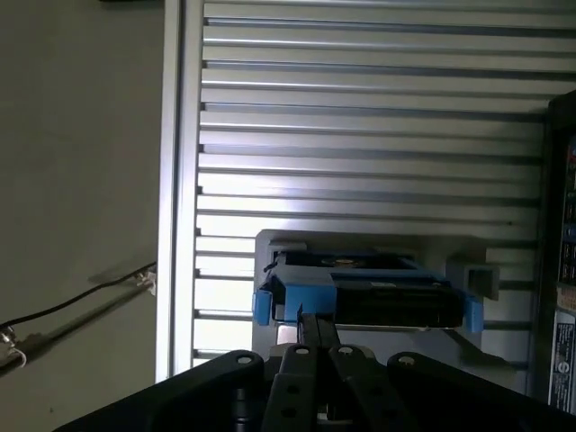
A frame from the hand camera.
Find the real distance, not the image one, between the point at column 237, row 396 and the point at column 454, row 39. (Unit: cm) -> Best guess: 35.6 centimetres.
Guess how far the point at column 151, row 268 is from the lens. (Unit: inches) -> It's about 43.5 inches away.
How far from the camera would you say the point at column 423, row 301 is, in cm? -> The point at column 423, row 301 sits about 18.6 centimetres away.
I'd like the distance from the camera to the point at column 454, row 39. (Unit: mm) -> Looks like 326 millimetres.
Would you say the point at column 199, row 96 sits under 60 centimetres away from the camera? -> Yes.
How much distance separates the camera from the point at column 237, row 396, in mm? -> 101 millimetres.
